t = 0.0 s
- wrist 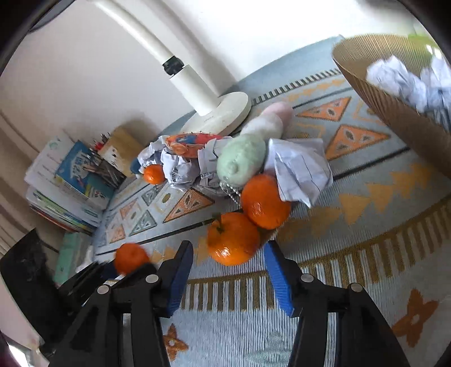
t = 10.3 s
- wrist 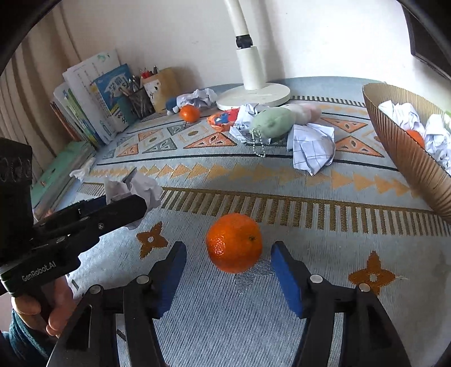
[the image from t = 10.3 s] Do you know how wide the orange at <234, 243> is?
1.4 inches
